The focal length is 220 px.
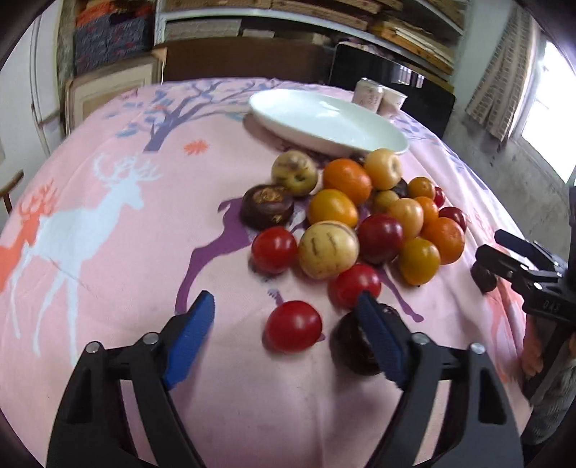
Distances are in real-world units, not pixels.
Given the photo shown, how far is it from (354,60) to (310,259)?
10.450 ft

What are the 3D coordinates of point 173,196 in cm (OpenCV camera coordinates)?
(-10.1, -3.7, 18.1)

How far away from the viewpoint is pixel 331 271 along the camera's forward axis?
131 millimetres

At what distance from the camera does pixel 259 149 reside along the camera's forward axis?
0.249 meters

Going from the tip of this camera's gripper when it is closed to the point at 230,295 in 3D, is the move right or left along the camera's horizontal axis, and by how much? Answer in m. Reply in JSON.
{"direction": "left", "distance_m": 0.034}

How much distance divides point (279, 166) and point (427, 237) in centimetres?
14.9

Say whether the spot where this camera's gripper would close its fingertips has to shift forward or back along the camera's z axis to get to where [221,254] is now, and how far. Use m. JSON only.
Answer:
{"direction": "forward", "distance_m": 0.022}

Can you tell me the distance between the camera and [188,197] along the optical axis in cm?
18.3

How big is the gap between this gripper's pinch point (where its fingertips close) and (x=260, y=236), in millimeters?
39

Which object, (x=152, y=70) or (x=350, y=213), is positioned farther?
(x=152, y=70)

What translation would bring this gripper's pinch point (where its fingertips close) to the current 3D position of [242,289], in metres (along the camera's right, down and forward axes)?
(-0.027, 0.000, 0.009)

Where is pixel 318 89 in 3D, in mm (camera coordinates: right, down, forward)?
(94, -413, 516)

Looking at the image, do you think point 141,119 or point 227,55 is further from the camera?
point 227,55

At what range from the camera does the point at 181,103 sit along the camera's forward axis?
328 mm

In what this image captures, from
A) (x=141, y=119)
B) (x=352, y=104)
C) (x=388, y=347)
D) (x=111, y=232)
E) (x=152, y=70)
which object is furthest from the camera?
(x=152, y=70)

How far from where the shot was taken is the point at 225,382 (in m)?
0.100

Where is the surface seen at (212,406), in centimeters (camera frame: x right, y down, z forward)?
(-3.9, 9.2, 8.9)

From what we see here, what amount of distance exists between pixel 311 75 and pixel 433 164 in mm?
985

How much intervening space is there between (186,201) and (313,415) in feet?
0.613

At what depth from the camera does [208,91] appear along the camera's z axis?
38.6 cm

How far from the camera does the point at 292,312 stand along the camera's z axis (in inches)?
4.38

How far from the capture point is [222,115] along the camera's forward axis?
0.302 metres

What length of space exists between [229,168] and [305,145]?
0.092m

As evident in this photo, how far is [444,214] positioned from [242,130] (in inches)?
10.84

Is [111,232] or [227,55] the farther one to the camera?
[227,55]

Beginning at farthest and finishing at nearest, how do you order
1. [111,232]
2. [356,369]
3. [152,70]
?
[152,70] → [111,232] → [356,369]

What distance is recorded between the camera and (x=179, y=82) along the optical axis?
1.423 feet
